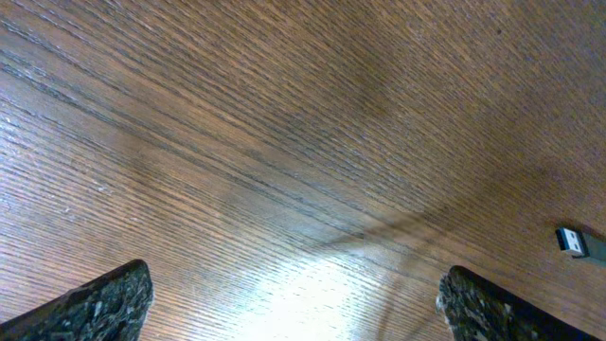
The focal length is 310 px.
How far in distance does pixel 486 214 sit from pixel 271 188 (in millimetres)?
108

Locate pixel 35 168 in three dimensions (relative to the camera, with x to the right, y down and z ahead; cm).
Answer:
(-9.1, -0.1, 10.2)

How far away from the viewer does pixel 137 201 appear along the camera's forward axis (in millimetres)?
114

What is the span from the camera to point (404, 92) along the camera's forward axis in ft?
0.390

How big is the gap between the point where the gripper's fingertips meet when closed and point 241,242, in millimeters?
42

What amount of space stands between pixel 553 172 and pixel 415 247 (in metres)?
0.078

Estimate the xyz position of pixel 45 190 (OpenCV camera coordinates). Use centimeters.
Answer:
(-9.0, 0.7, 10.6)

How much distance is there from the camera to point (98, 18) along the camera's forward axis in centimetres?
9.1

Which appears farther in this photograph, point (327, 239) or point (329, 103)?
point (327, 239)

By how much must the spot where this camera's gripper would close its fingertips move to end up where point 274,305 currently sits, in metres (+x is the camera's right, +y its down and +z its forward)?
(-0.013, 0.030, 0.050)

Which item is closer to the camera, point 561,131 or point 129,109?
point 129,109

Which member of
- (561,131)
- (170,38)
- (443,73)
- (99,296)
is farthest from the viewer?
(561,131)

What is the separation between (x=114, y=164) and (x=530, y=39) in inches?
6.52

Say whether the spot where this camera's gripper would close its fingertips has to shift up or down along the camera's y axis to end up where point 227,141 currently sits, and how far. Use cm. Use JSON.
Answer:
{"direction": "up", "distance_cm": 4.5}

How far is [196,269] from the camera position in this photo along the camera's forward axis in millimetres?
129

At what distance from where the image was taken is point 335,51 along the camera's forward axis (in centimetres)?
10.8

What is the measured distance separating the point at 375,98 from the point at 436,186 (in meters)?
0.052

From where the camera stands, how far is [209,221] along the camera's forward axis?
0.122 meters

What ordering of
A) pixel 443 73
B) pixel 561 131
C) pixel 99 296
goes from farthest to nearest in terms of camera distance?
pixel 561 131 → pixel 443 73 → pixel 99 296

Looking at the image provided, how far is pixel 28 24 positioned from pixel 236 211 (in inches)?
3.39

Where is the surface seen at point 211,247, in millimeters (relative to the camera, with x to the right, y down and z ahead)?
(-38, 32, 127)

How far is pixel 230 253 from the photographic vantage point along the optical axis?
0.130 m

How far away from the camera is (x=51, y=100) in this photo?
3.79 inches

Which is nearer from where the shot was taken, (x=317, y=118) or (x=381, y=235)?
(x=317, y=118)

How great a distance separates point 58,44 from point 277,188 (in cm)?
8.4

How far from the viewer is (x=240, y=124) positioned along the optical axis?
111mm

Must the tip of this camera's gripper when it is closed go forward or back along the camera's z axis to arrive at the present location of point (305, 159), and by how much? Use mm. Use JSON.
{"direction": "forward", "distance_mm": 26}
